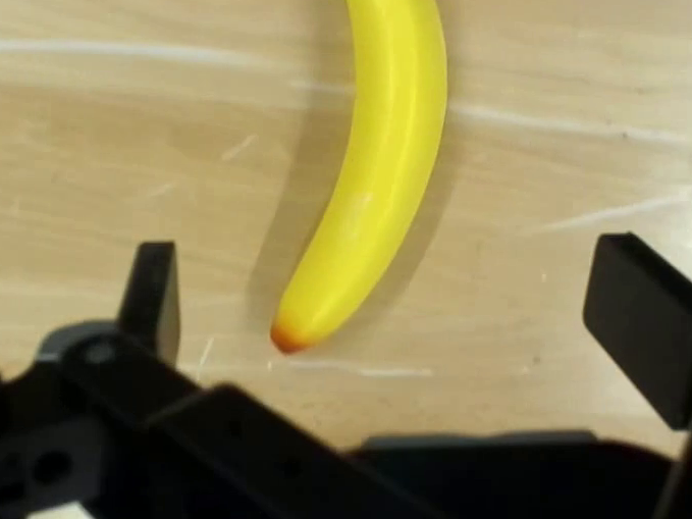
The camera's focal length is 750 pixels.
### In this picture, how far from the camera is pixel <683, 126> (centimetres)? Reply in plain English.
The camera is 32.8 cm from pixel <683, 126>.

### Need depth of the yellow banana @ <391, 99> from the camera. Give it in centimetres. Reply in plain English.
29.4 cm or so.

### Check: pixel <615, 335> nearer than 7 cm to camera?
no

